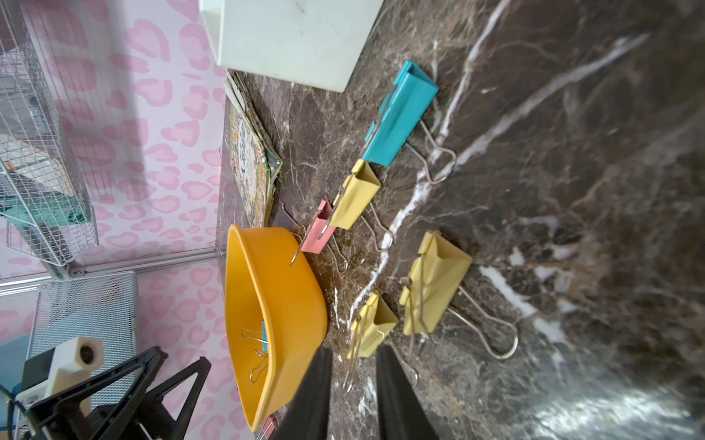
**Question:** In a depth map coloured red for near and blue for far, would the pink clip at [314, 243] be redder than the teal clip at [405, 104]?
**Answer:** no

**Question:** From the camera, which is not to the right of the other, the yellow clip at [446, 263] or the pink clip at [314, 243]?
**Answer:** the pink clip

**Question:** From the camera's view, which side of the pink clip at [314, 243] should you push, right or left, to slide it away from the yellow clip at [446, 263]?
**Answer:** right

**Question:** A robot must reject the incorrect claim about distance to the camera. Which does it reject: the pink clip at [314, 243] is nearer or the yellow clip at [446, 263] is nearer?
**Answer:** the pink clip is nearer

